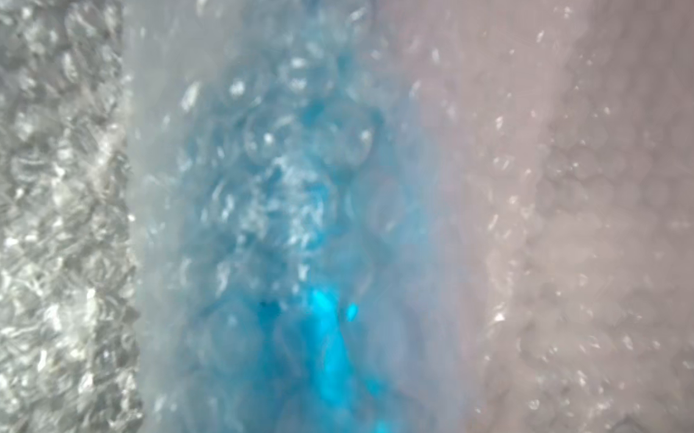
viewer distance to pixel <655, 292> (cm): 16.6
distance between pixel <521, 259> and pixel <655, 292> (cm): 6.1
pixel <570, 178> z-depth (cm): 15.7
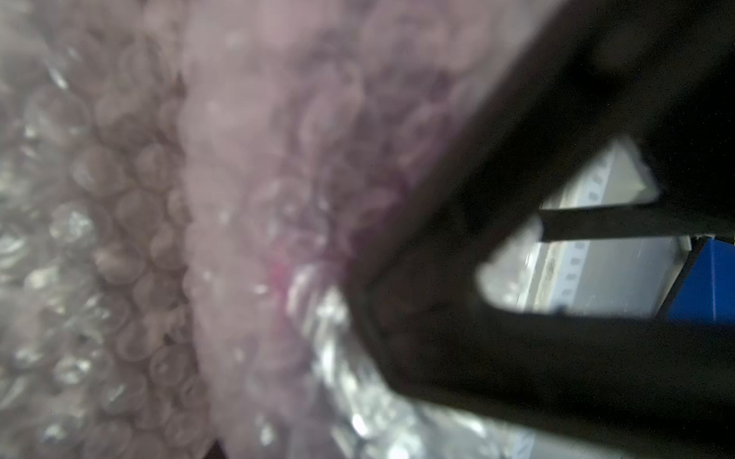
viewer distance to pixel <131, 27> (cm): 5.8
distance between pixel <131, 27> and pixel <20, 337> (cm): 6.5
pixel <20, 337> z-depth (cm): 5.7
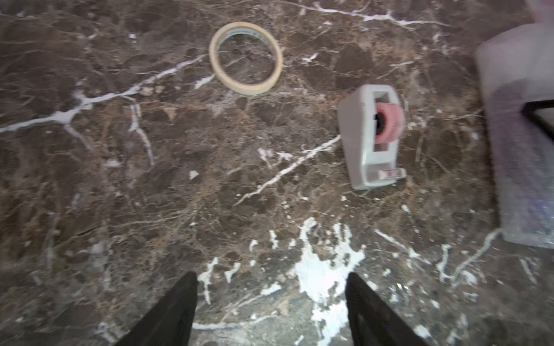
viewer distance to pixel <330, 242> (cm): 24.1
distance between pixel <238, 170> and pixel <306, 327> (cm): 18.5
pixel <186, 75> z-depth (cm): 23.8
